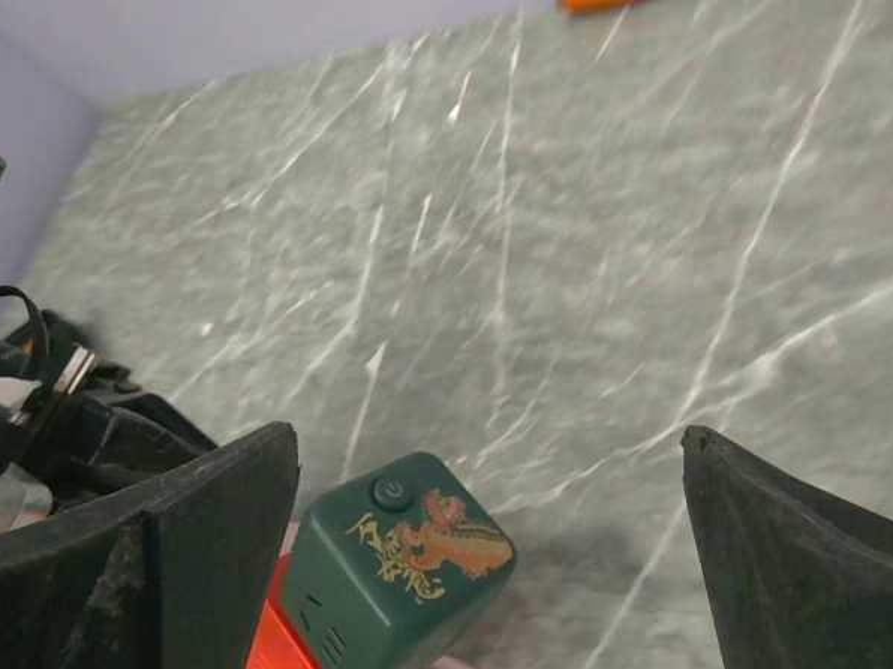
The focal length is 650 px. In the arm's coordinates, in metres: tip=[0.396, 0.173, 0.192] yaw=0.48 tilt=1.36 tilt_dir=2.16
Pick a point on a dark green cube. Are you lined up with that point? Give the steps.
Dark green cube: pixel (402, 554)
Spot straight below the gripper: (677, 556)
Gap right in the picture ≈ -0.056 m
Gap up in the picture ≈ -0.015 m
Picture right, in the arm's axes = (cos(yaw), sin(yaw)) = (cos(0.48), sin(0.48)) = (0.887, 0.462)
Picture up, in the arm's axes = (-sin(yaw), cos(yaw)) = (-0.462, 0.887)
Move = gap right × picture right + gap up × picture up = -0.056 × (0.887, 0.462) + (-0.015) × (-0.462, 0.887) = (-0.043, -0.039) m
New position = tip + move = (0.396, 0.173) + (-0.043, -0.039) = (0.353, 0.134) m
Distance to move = √((-0.043)² + (-0.039)²) = 0.058 m
Lined up (within 0.02 m)? 0.058 ≥ 0.02, so no
